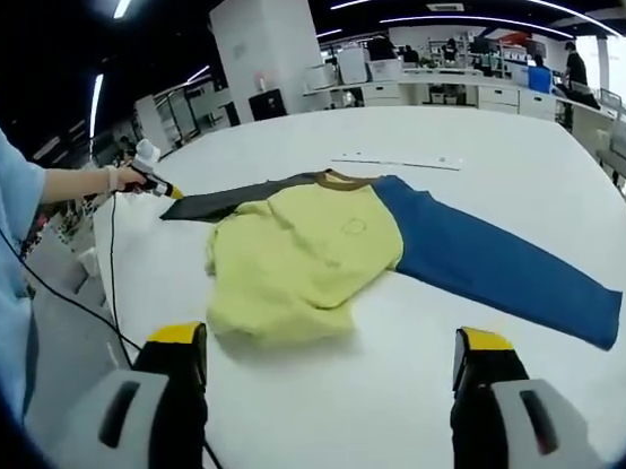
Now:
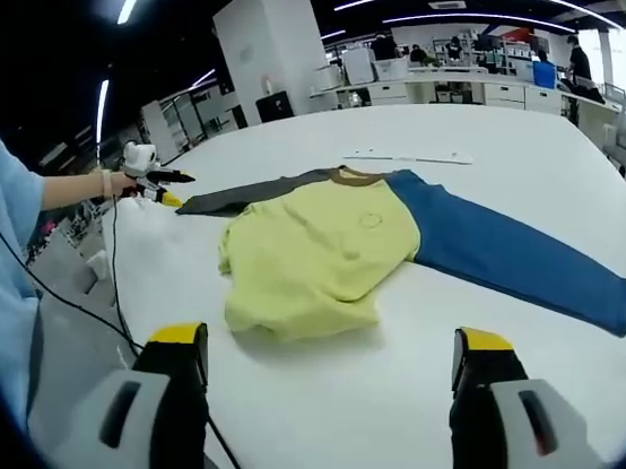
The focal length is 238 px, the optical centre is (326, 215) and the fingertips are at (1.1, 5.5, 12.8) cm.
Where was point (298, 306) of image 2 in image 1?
[277, 311]
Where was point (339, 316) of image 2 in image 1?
[317, 323]
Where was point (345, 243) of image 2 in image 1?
[328, 250]
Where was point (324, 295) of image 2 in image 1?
[303, 302]
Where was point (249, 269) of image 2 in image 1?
[232, 272]
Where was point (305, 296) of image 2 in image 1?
[285, 302]
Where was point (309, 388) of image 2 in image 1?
[288, 391]
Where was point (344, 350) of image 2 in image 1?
[322, 357]
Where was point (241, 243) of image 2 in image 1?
[227, 245]
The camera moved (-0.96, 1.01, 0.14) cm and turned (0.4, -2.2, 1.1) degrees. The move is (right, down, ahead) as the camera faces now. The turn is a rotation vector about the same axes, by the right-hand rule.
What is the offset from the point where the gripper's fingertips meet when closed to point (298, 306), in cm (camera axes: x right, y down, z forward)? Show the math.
Match in image 1: (277, 311)
Lens distortion: too large to triangulate
Depth by eye ≈ 18.8 cm
Right of the camera ≈ -2.4 cm
Down from the camera ≈ 7.6 cm
Offset = (right, down, depth) - fingertips = (-2.4, 7.6, 18.8) - (1.1, 5.5, 12.8) = (-3.5, 2.1, 6.0) cm
Between the fingers? no
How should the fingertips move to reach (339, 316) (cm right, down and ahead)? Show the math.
Match in image 1: (317, 323)
Lens distortion: too large to triangulate
Depth by eye ≈ 18.4 cm
Right of the camera ≈ 1.1 cm
Down from the camera ≈ 8.4 cm
Offset = (right, down, depth) - fingertips = (1.1, 8.4, 18.4) - (1.1, 5.5, 12.8) = (0.0, 2.9, 5.6) cm
Between the fingers? no
